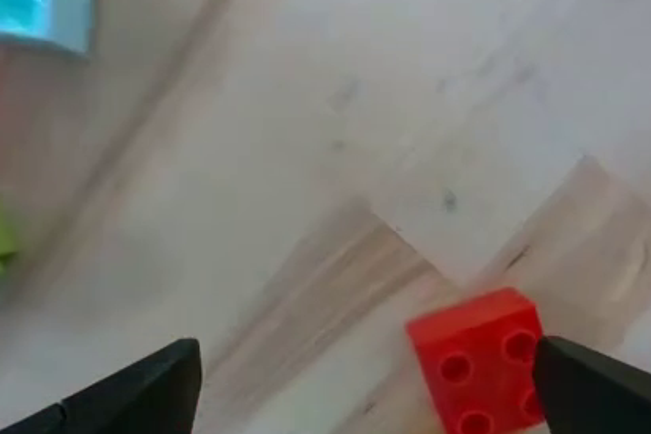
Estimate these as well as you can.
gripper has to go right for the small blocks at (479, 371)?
yes

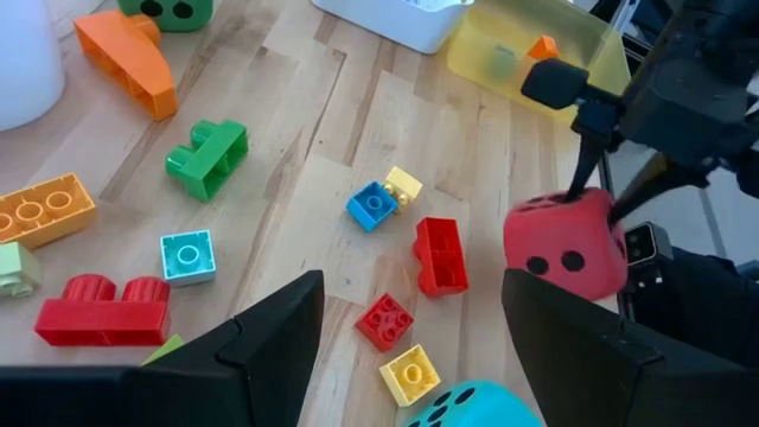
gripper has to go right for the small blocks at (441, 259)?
yes

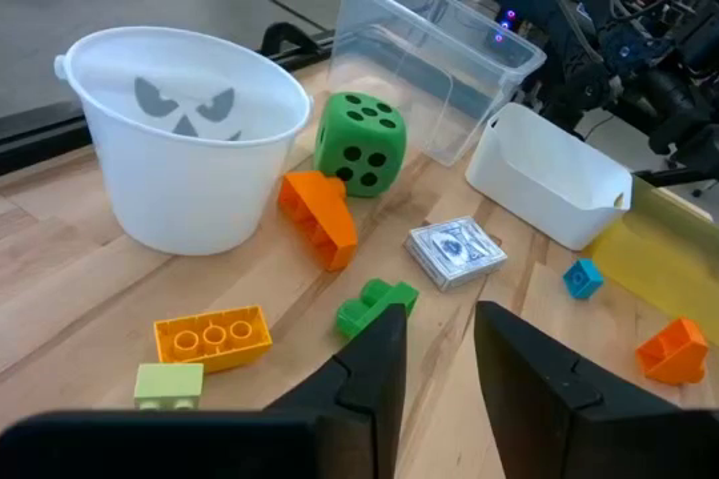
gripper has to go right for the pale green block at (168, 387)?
no

